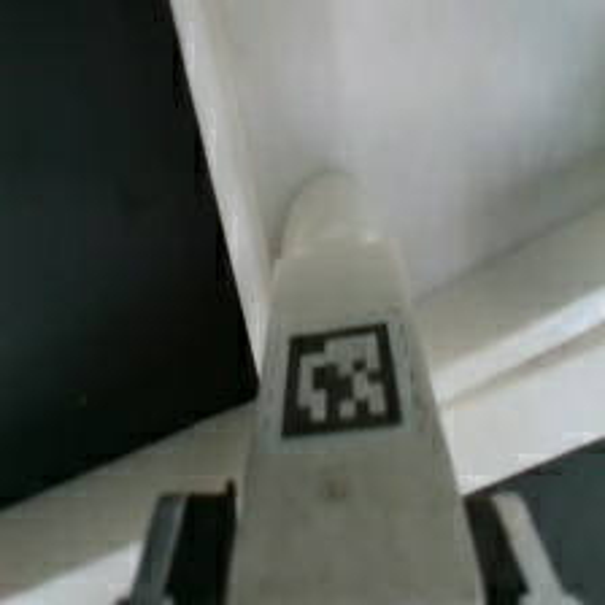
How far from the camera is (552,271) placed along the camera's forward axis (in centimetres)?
14.1

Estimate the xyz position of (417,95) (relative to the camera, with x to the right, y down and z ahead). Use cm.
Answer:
(3.5, -3.6, 13.4)

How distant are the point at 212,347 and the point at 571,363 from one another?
0.117 meters

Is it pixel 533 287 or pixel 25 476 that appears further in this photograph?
pixel 25 476

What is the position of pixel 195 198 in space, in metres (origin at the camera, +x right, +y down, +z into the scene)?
(-0.036, -0.018, 0.138)

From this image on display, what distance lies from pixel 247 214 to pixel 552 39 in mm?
99

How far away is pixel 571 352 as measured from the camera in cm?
13.2

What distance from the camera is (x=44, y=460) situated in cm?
15.9

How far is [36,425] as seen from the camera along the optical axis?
0.508 feet

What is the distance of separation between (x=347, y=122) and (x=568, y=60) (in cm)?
7.1

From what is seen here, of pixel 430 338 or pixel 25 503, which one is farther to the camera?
pixel 25 503

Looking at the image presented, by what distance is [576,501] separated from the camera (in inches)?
7.12

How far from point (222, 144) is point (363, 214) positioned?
0.141 ft

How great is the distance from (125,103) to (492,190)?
0.119m

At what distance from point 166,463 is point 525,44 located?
142 millimetres

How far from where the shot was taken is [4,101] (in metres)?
0.127

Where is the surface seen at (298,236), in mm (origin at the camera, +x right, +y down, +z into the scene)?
(-2, -10, 121)

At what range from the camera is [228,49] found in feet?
0.417

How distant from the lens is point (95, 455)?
0.523 feet

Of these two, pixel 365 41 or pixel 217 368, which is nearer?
pixel 365 41

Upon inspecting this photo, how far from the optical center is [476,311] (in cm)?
14.0
